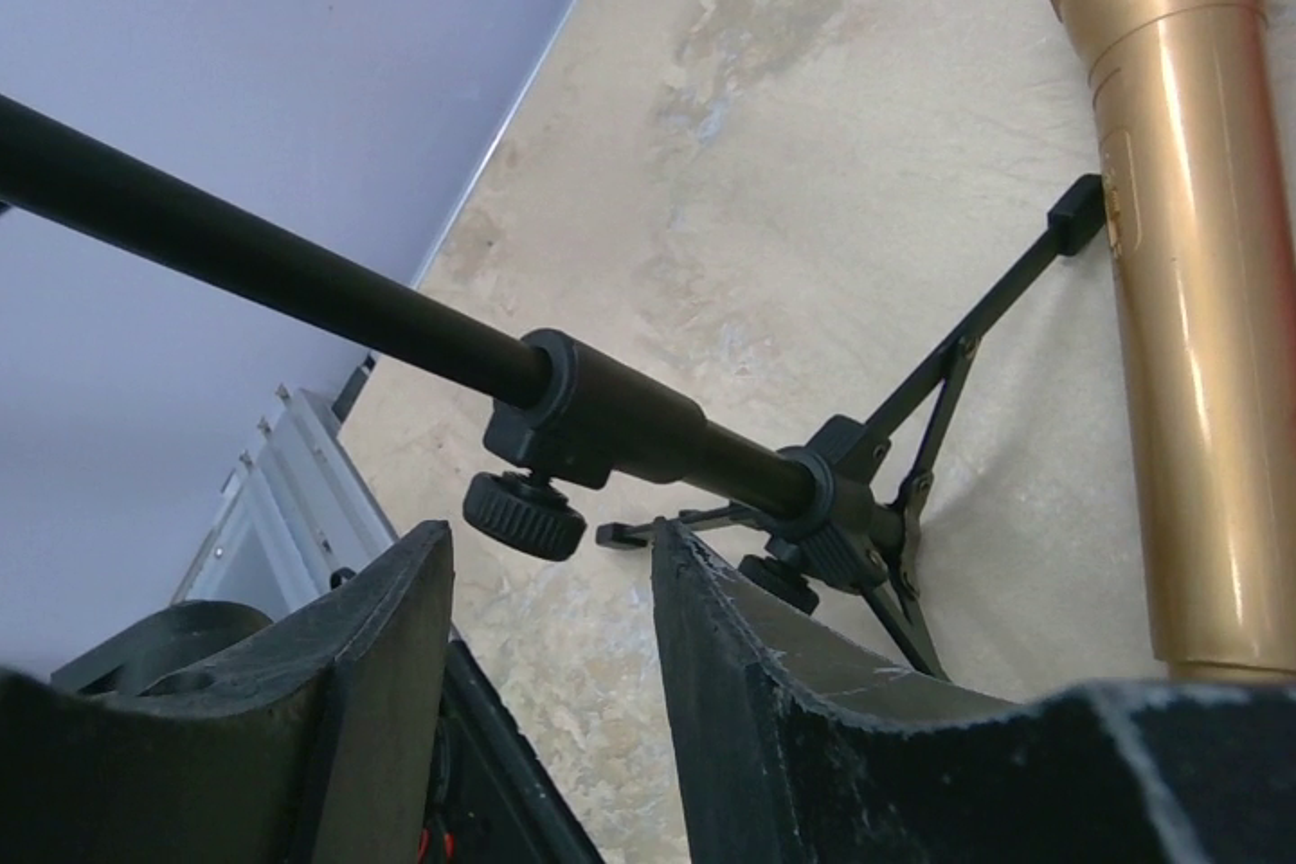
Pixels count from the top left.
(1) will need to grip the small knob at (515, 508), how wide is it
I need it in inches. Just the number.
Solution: 0.5
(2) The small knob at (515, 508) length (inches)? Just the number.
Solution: 0.8
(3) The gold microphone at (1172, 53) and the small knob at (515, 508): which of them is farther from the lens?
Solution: gold microphone
